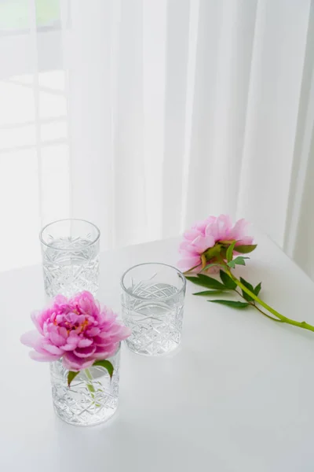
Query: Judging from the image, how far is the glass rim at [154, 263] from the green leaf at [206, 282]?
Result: 9 cm
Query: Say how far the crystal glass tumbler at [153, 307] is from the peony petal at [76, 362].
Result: 20 cm
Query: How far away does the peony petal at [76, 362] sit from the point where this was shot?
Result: 108 cm
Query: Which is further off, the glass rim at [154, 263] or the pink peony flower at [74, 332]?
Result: the glass rim
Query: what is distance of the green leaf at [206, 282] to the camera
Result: 139 cm
